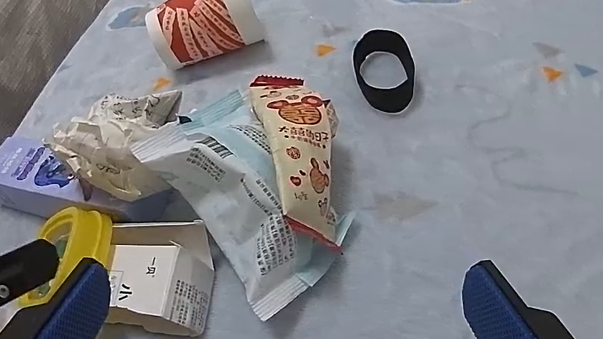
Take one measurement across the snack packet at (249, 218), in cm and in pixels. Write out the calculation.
Actual size ≈ 10.2 cm
Edge pixels: (187, 120), (298, 295)
Size in pixels = √((298 − 187)² + (295 − 120)²) = 207 px
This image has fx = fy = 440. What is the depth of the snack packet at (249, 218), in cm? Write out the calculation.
Distance from the camera = focal length × actual size / size in pixels = 440 × 10.2 / 207 = 21.7 cm
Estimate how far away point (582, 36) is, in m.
0.29
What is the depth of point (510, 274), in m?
0.18
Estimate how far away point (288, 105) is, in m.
0.23
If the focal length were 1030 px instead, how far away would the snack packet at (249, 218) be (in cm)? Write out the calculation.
Distance from the camera = focal length × actual size / size in pixels = 1030 × 10.2 / 207 = 50.8 cm
